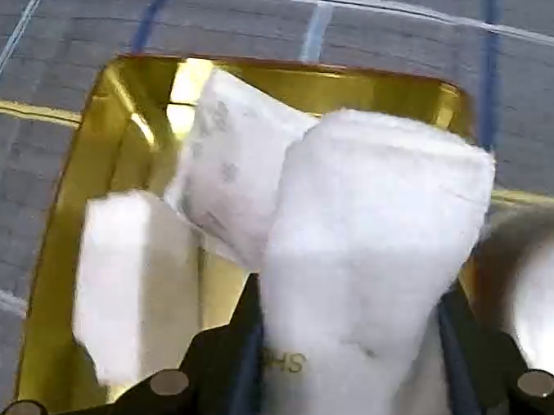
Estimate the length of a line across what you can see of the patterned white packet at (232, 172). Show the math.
Real span ≈ 7.5 cm
Edge pixels: (204, 244), (264, 93)
Span in the image = sqrt((264 - 204)^2 + (244 - 93)^2) = 162 px
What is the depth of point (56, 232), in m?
0.19
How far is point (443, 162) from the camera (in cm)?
10.3
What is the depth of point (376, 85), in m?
0.23
